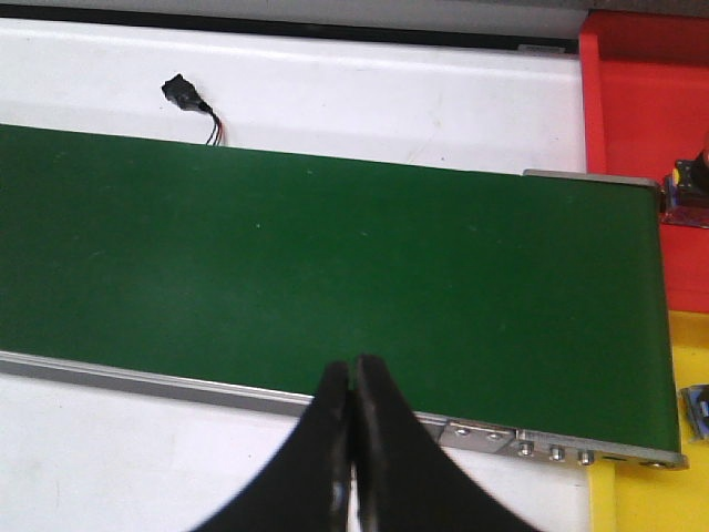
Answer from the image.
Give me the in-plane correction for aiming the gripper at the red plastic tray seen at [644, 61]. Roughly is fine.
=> Correction is 0.23 metres to the right and 0.06 metres up.
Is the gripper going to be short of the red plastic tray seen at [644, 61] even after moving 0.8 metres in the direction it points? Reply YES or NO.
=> NO
